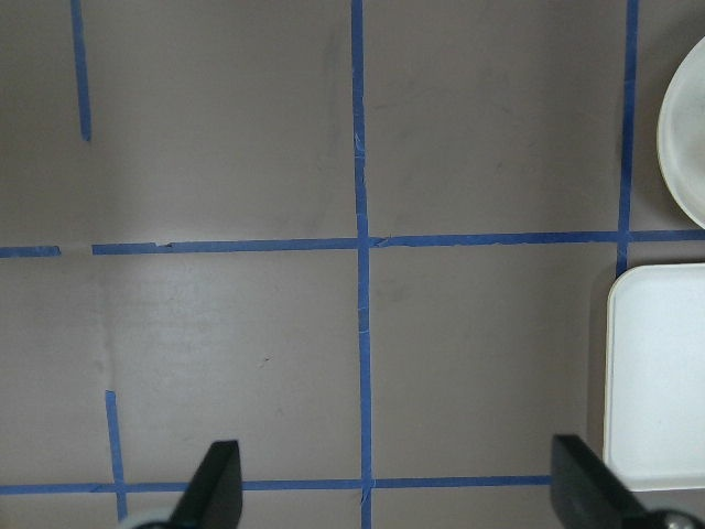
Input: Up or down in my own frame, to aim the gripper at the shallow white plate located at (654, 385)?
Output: In the gripper's frame, pointing straight at the shallow white plate located at (654, 385) requires the gripper to move down.
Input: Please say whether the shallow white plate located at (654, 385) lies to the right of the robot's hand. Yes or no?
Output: yes
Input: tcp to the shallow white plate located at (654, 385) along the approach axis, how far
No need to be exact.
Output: Along the gripper's pointing direction, the shallow white plate located at (654, 385) lies ahead of the fingertips by 32 cm.
